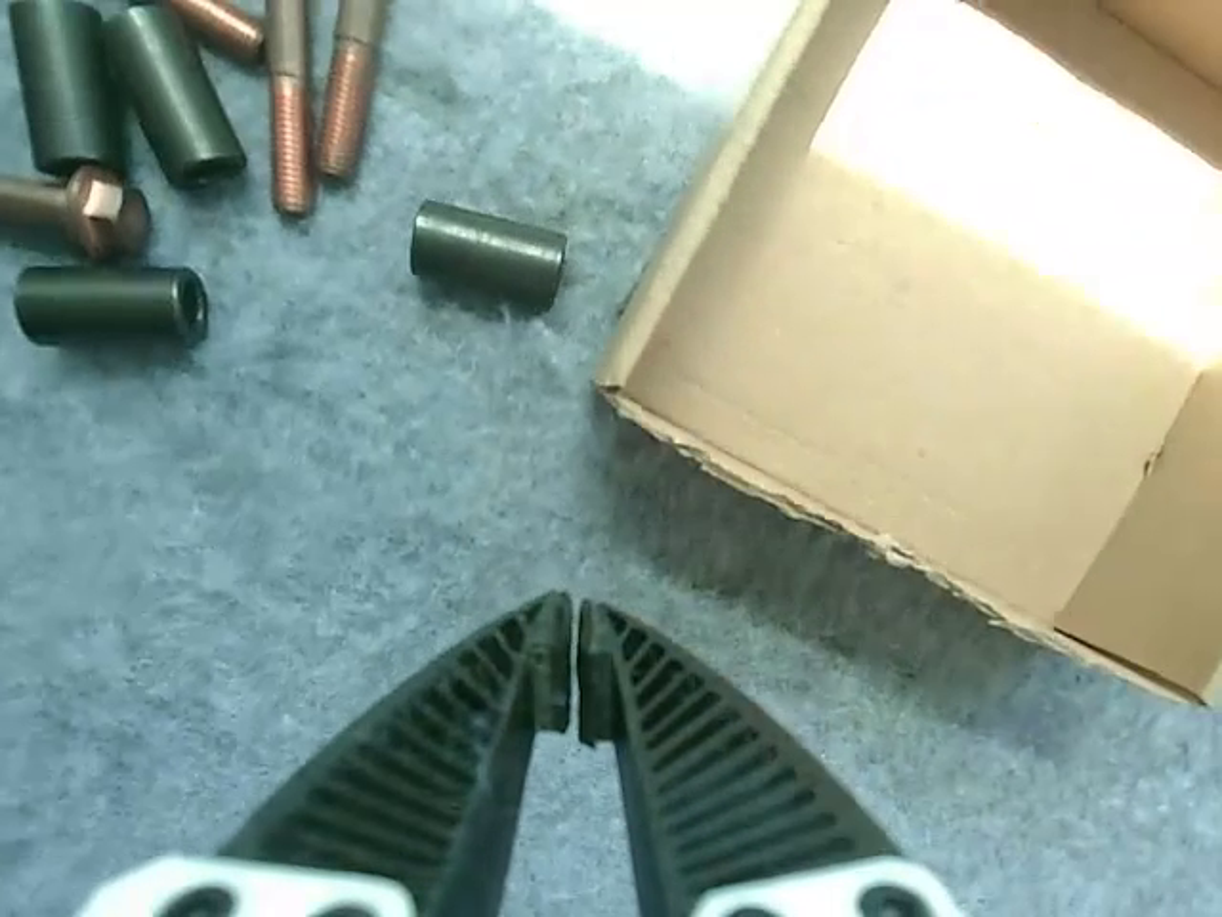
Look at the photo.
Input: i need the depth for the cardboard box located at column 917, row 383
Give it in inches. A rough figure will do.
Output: Looks like 9 in.
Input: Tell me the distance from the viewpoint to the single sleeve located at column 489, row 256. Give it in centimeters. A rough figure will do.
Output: It's roughly 20 cm from the lens.
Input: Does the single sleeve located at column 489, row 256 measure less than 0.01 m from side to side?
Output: no
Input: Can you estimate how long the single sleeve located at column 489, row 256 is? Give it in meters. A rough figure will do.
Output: Somewhere around 0.03 m.
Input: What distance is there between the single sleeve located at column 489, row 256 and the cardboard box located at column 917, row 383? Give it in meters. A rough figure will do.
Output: Somewhere around 0.11 m.
